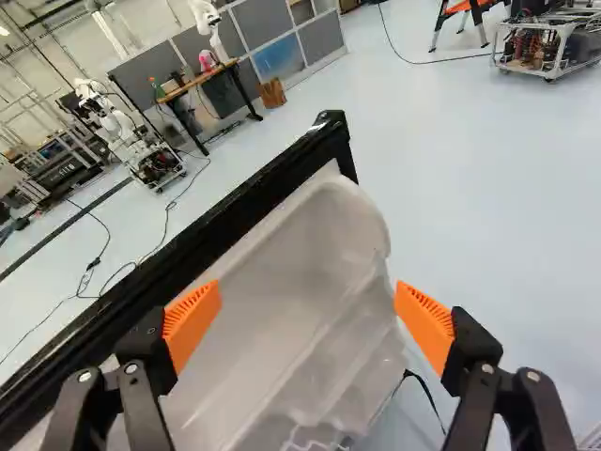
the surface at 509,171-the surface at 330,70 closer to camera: The surface at 509,171.
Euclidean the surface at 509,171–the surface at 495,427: 3.6 feet.
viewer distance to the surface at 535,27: 4.4 feet.
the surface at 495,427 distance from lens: 1.9 feet.
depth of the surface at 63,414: 0.3 feet.
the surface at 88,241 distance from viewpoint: 8.1 feet.
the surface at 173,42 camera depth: 8.6 feet.
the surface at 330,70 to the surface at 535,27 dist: 9.2 feet.
